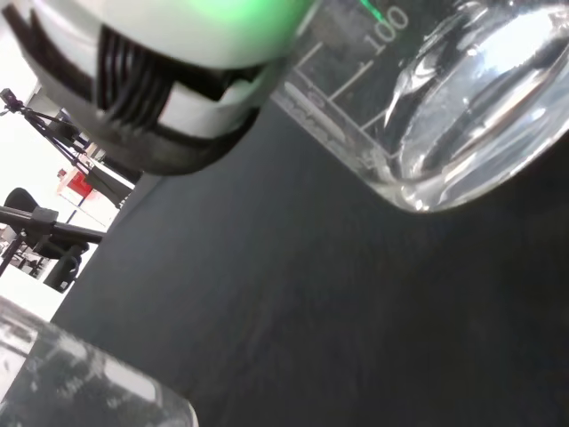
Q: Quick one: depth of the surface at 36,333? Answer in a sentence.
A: The surface at 36,333 lies at roughly 0.173 metres from the camera.
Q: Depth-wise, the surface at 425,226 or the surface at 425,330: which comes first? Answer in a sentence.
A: Of the surface at 425,226 and the surface at 425,330, the camera is closer to the surface at 425,330.
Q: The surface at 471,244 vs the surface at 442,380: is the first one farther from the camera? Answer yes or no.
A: Yes
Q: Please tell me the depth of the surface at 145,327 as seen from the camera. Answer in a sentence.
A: The surface at 145,327 has a depth from the camera of 0.333 metres.
